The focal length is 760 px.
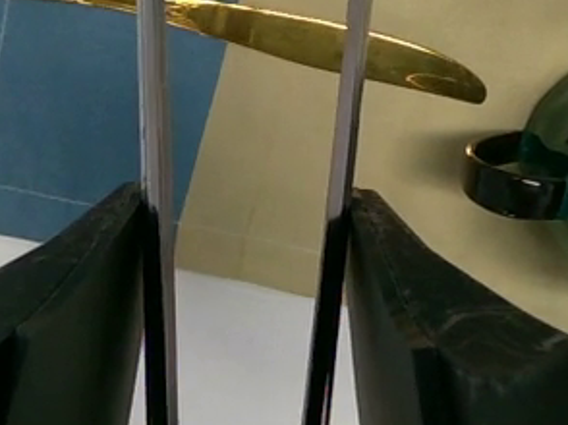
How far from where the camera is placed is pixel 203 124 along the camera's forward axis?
12.05 inches

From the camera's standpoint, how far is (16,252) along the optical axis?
1.066 feet

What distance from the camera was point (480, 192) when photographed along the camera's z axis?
25.8 cm

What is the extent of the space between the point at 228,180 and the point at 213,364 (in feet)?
0.289

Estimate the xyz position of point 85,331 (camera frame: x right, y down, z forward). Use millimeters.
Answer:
(-26, 15, 103)

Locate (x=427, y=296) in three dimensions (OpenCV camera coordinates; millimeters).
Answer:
(17, 10, 92)

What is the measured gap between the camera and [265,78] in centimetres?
30.0

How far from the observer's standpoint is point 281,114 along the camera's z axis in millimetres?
306

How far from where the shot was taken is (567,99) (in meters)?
0.288

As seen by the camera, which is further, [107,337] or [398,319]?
[107,337]

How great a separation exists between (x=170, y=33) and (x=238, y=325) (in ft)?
0.433

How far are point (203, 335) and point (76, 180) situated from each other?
0.089 meters

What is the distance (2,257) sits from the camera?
326 mm

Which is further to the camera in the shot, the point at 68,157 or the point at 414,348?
the point at 68,157

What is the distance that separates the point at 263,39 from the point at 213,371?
152 millimetres

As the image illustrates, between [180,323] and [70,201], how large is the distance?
7.3 cm

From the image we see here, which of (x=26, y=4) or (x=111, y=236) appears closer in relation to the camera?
(x=111, y=236)

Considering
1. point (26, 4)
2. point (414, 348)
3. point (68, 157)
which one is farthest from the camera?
point (68, 157)

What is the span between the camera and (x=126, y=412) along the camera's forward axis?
131 mm

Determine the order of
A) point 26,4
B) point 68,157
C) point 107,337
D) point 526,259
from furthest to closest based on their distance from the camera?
point 526,259, point 68,157, point 26,4, point 107,337

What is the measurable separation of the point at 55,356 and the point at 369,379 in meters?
0.047

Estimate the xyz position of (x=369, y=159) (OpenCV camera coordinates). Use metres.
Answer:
(0.035, -0.022, 0.313)

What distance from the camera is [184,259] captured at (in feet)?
1.079
